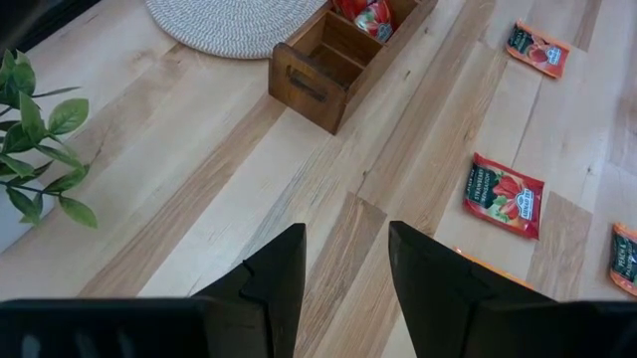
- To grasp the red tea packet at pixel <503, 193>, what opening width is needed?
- About 7.2cm
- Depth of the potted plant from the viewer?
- About 17.8cm
